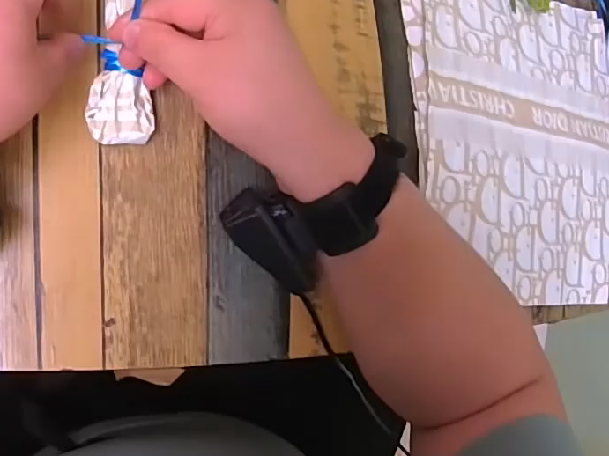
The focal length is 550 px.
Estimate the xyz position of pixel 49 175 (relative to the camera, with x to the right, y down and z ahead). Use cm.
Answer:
(-15.8, -3.4, 31.1)

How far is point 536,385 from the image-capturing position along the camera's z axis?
346 millimetres

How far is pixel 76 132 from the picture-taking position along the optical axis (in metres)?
0.317

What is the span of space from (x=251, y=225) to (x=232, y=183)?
5.4 centimetres

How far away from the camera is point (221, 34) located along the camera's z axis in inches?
10.55

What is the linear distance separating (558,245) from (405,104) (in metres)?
0.197

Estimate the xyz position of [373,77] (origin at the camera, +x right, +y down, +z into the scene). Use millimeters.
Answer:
(56, -110, 398)

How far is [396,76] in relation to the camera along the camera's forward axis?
0.405 meters

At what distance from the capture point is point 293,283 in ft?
1.123

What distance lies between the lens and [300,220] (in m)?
0.318

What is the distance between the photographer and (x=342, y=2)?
0.389 meters

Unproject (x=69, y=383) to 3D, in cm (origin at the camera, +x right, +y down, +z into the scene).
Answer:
(-20.4, 14.3, 44.1)

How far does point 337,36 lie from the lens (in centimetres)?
38.8

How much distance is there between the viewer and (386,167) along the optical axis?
31.1 cm
